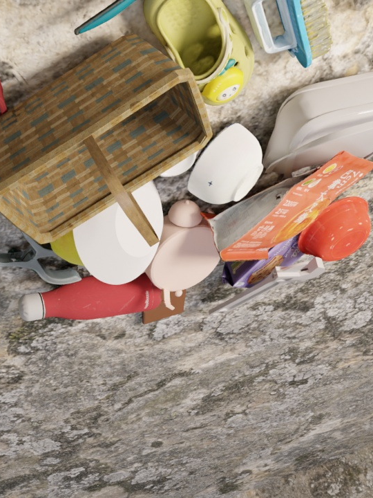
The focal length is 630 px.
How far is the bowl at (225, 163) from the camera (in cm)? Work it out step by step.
Opposite edges: (253, 134), (201, 200)
Physical span across the line of sight ≈ 11.3 cm
Span in pixels = √((253 - 201)² + (200 - 134)²) = 84 px
Depth = focal length · physical span / span in pixels = 630 · 11.3 / 84 = 84.8 cm
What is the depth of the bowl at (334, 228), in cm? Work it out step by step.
Opposite edges: (305, 254), (362, 197)
Physical span across the line of sight ≈ 12.9 cm
Span in pixels = √((362 - 305)² + (254 - 197)²) = 81 px
Depth = focal length · physical span / span in pixels = 630 · 12.9 / 81 = 100.3 cm
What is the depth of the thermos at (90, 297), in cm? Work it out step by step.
Opposite edges: (19, 304), (162, 292)
Physical span across the line of sight ≈ 23.7 cm
Span in pixels = √((162 - 19)² + (304 - 292)²) = 144 px
Depth = focal length · physical span / span in pixels = 630 · 23.7 / 144 = 103.7 cm
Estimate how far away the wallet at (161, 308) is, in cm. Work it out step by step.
Opposite edges: (142, 314), (185, 300)
Physical span across the line of sight ≈ 8.5 cm
Span in pixels = √((185 - 142)² + (314 - 300)²) = 45 px
Depth = focal length · physical span / span in pixels = 630 · 8.5 / 45 = 119.0 cm
